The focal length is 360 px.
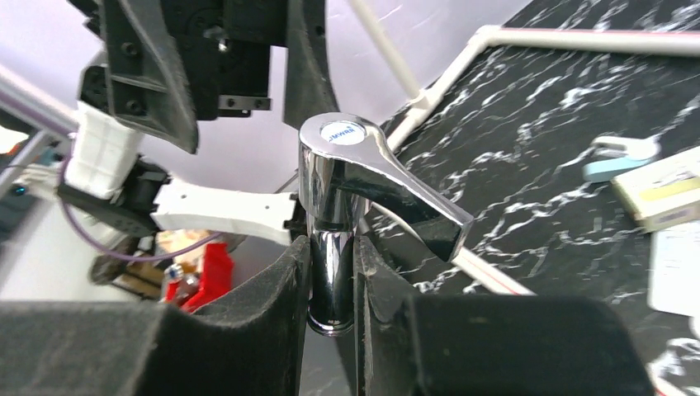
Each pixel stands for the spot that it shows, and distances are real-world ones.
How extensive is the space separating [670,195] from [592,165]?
9.1 centimetres

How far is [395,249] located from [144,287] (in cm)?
164.3

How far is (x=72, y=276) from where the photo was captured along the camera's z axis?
82.25 inches

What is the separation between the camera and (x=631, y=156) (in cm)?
39.1

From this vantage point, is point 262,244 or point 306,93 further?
point 262,244

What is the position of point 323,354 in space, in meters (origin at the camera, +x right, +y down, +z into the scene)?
(-0.041, 0.225, 0.526)

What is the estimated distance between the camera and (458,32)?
0.739 meters

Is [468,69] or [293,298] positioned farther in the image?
[468,69]

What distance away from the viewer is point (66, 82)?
59.7 centimetres

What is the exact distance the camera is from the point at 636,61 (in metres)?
0.478

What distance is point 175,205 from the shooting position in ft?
1.601

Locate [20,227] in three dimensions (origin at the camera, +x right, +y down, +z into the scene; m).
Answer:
(-1.902, 0.148, 2.036)

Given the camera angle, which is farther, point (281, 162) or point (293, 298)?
point (281, 162)

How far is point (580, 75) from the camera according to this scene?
1.706 ft

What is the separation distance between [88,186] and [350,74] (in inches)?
19.68

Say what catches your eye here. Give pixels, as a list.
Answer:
- water faucet (338,173)

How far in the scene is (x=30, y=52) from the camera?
1.827 ft

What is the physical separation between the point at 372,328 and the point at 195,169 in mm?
776
